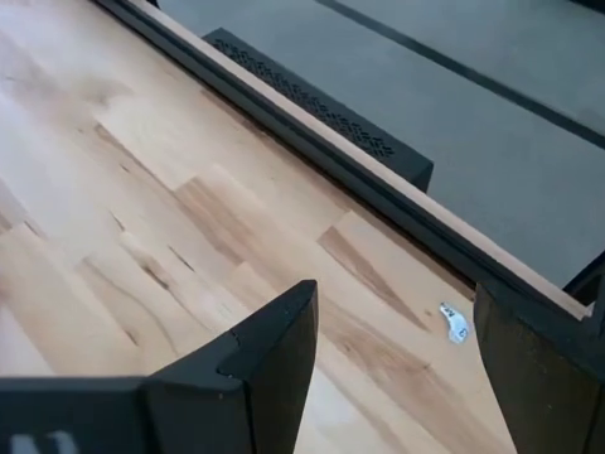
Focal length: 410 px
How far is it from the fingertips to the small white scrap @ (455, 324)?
18.5 cm.

